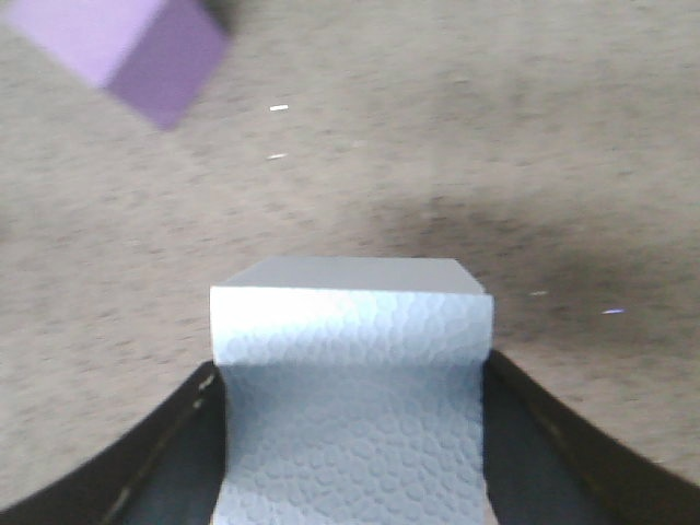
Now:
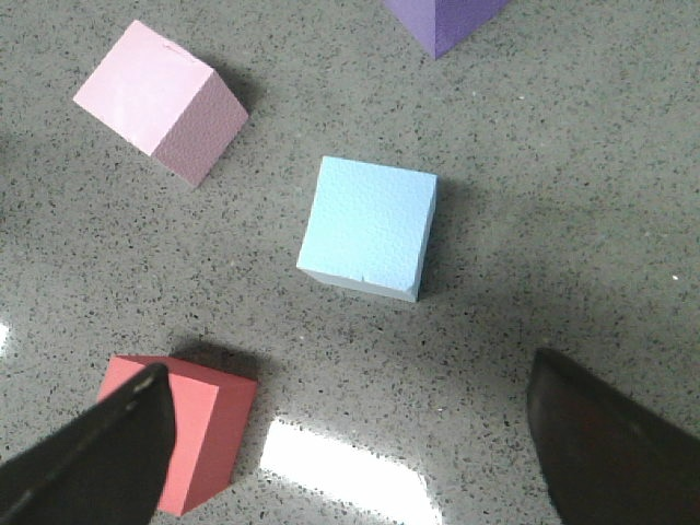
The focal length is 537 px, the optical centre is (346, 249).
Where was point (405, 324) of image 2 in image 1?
hidden
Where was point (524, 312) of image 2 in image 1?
hidden
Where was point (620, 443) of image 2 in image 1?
on the gripper
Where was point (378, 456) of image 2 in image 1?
out of view
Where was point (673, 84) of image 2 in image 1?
[434, 102]
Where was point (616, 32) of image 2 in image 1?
[361, 54]
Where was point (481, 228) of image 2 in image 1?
hidden
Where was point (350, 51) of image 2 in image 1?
[76, 145]
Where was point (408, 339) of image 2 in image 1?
hidden
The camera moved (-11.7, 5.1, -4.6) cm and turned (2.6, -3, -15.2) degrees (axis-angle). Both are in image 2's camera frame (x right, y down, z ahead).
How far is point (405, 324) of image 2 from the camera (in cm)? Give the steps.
In image 1: hidden, so can't triangulate
Depth ≈ 31.4 cm
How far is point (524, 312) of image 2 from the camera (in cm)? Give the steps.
In image 1: hidden, so can't triangulate
Depth ≈ 30.6 cm
